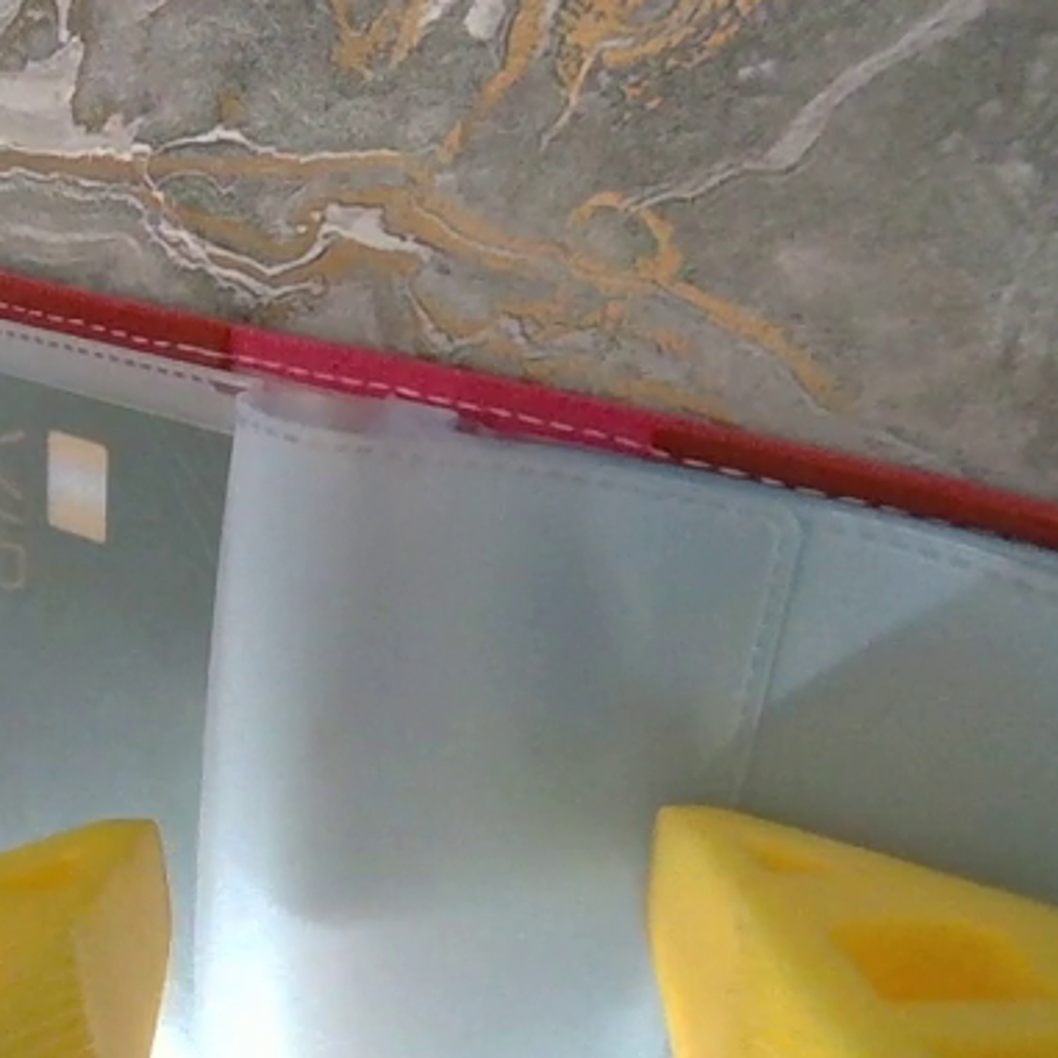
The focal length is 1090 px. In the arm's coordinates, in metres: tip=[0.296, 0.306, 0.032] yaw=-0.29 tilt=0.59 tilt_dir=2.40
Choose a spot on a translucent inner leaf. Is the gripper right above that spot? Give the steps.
Translucent inner leaf: pixel (451, 759)
Where the gripper would land: (451, 824)
Offset right in the image ≈ 0.000 m
Offset up in the image ≈ 0.007 m
Image right, in the arm's axes = (cos(yaw), sin(yaw)) = (cos(-0.29), sin(-0.29)) = (0.958, -0.286)
Image up, in the arm's axes = (-sin(yaw), cos(yaw)) = (0.286, 0.958)
Move = offset right × image right + offset up × image up = 0.000 × (0.958, -0.286) + 0.007 × (0.286, 0.958) = (0.002, 0.007) m
Goal = tip + move = (0.296, 0.306) + (0.002, 0.007) = (0.298, 0.313) m
Length of the move = √(0.002² + 0.007²) = 0.007 m
Lined up (within 0.02 m)? 0.007 < 0.02, so yes
